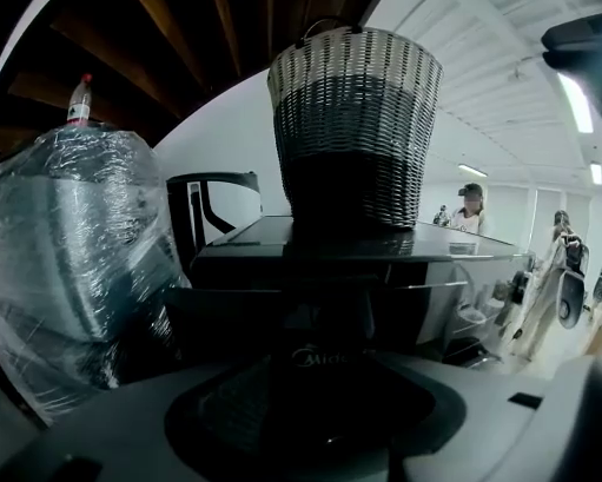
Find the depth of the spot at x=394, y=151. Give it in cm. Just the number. 29.7
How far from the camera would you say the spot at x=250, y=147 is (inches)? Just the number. 57.3
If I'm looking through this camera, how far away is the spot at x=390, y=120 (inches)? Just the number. 11.1
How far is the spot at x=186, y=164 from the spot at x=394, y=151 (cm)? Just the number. 171.7
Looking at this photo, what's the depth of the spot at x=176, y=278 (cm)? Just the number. 54.5
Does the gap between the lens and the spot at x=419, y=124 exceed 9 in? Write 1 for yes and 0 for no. 1
